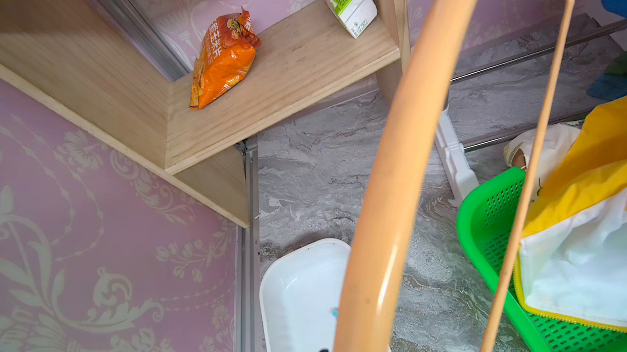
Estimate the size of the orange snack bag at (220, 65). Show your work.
True size ≈ 16.2 cm
Edges: (202, 108), (245, 10)
Apparent size = √((245 - 202)² + (108 - 10)²) = 107 px
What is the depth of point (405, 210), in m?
0.050
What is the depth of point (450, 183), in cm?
46.1
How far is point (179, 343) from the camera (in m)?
0.397
